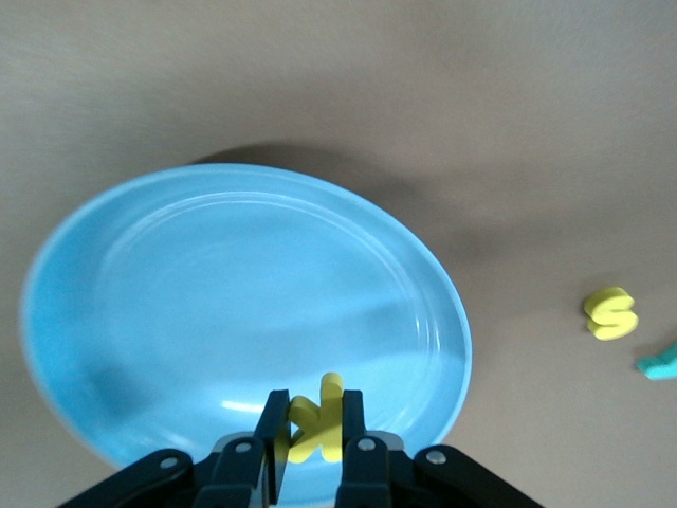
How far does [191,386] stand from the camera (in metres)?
0.21

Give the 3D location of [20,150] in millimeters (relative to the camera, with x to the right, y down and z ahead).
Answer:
(-127, -43, 161)

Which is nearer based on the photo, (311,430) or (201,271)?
(311,430)

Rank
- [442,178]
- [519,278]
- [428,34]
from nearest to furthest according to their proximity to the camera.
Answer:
[428,34], [442,178], [519,278]

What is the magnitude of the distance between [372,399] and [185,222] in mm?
128

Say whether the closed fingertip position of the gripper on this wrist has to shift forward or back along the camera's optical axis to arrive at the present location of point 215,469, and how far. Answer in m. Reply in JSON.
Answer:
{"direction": "back", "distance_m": 0.057}

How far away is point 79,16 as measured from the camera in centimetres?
14.0

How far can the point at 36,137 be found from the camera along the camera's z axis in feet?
0.52

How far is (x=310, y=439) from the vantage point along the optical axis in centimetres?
14.8

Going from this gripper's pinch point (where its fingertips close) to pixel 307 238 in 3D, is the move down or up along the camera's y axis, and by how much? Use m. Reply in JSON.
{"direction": "up", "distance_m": 0.071}

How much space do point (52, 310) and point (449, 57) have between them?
7.42 inches

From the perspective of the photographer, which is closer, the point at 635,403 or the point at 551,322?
the point at 551,322

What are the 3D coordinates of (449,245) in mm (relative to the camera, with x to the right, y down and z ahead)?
(47, -6, 181)

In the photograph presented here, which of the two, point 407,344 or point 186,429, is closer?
point 407,344

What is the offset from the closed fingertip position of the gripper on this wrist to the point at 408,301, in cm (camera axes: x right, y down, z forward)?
(4.1, -4.3, 2.1)

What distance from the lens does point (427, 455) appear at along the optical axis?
4.32 inches

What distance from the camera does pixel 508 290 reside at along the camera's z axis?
19.2 centimetres

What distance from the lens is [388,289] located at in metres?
0.18

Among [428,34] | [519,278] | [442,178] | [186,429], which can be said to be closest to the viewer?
[428,34]

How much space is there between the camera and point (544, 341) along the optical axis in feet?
0.68

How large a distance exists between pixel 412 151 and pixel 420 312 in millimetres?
71

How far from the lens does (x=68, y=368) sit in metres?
0.19

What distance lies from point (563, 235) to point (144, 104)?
0.18 metres

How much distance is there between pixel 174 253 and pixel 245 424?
109 millimetres

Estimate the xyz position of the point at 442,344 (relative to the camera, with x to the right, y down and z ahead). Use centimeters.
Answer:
(4.6, 3.9, 18.8)

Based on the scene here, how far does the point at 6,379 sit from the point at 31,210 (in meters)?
0.11

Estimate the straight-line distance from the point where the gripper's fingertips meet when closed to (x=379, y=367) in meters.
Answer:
0.05
